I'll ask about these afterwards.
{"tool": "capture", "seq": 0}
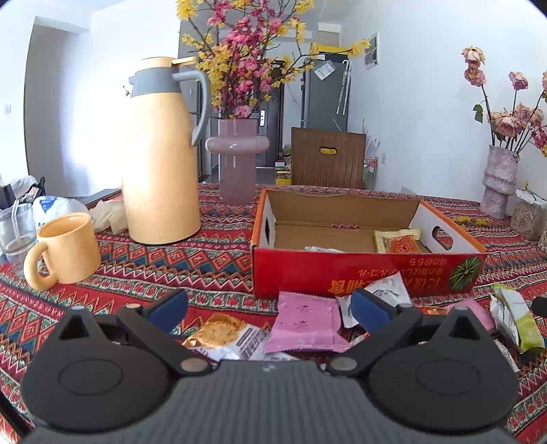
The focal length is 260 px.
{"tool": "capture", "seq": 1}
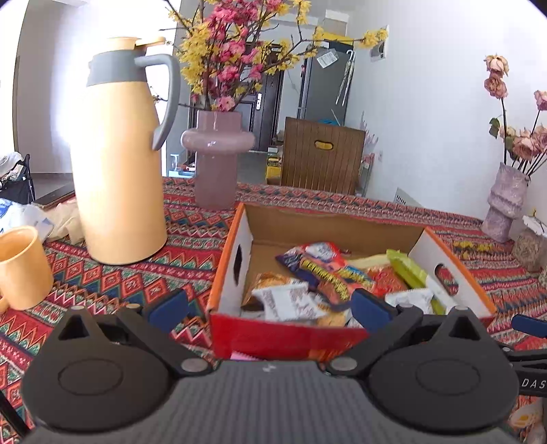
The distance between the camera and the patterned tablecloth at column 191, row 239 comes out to 0.41 metres.
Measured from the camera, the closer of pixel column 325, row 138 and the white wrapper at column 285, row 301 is the white wrapper at column 285, row 301.
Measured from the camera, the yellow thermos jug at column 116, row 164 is 0.27 metres away.
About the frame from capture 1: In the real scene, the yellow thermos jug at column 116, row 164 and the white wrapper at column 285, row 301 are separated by 0.26 metres, point to point.
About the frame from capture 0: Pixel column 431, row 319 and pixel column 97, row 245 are 0.41 metres apart.
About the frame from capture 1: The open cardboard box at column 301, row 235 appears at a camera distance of 0.41 metres.
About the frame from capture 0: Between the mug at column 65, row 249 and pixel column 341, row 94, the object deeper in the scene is pixel column 341, row 94.
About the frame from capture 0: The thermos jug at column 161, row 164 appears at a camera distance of 0.36 metres.
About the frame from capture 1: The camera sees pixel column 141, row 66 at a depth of 0.24 metres.
